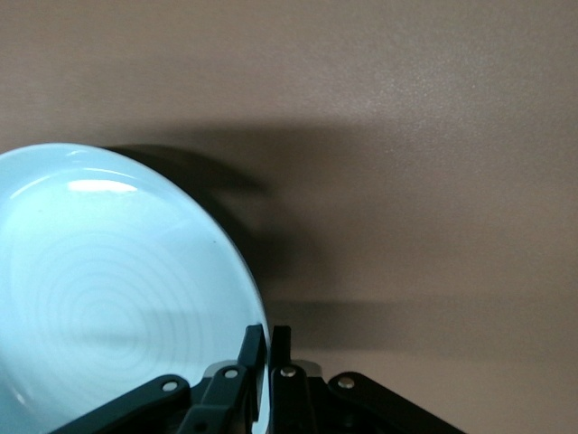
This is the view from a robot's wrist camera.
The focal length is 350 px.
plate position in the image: 108,307
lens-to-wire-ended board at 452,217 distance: No wire-ended board in this image
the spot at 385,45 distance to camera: 14cm
